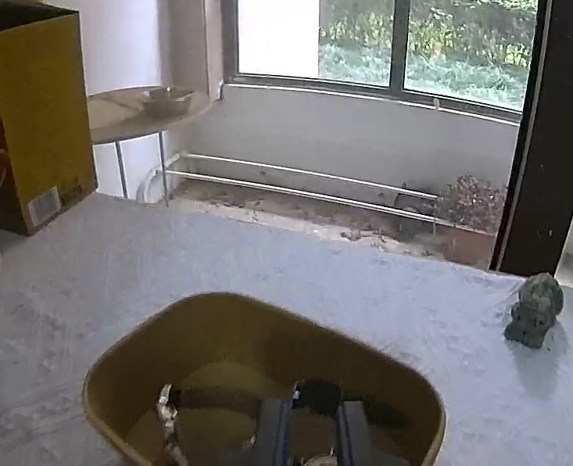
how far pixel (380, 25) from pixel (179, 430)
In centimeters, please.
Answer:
My estimate is 187.7 centimeters.
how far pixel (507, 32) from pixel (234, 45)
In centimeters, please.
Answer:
My estimate is 116.7 centimeters.
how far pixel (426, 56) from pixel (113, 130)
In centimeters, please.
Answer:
My estimate is 130.5 centimeters.
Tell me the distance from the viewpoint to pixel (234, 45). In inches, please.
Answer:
Roughly 81.1 inches.
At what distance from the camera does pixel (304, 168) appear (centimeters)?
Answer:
Roughly 208.7 centimeters.
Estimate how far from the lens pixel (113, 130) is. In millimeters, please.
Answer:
About 1009 millimeters from the camera.
